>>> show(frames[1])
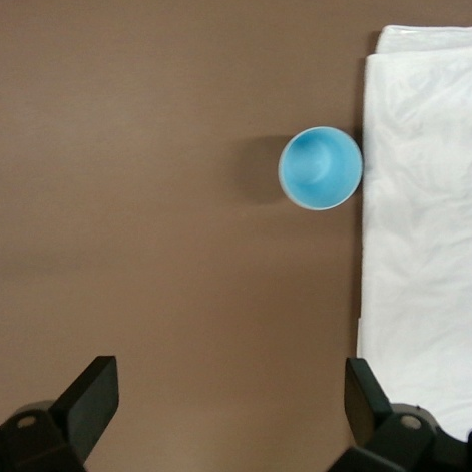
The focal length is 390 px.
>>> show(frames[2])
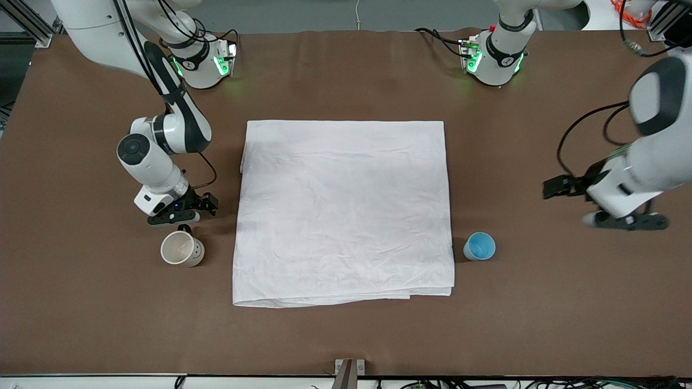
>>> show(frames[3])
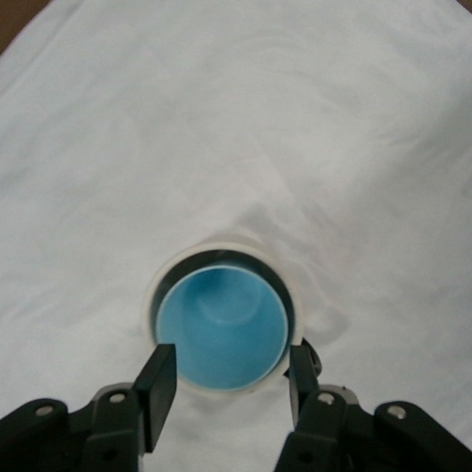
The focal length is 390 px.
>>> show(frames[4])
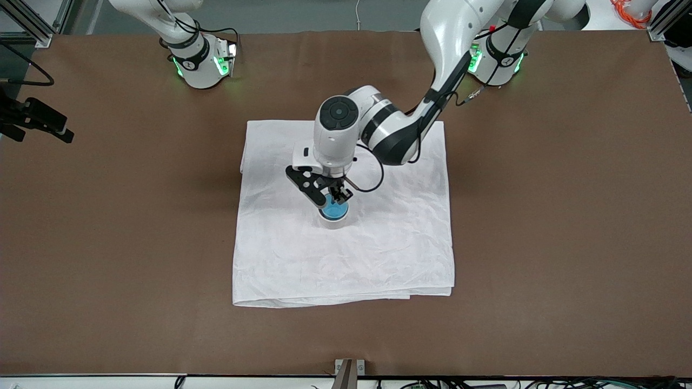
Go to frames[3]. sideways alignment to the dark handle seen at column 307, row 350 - 3 centimeters to the right
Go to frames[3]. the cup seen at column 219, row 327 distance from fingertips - 10 centimeters
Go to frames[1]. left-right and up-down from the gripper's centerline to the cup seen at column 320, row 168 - 8 centimeters to the right and 11 centimeters up
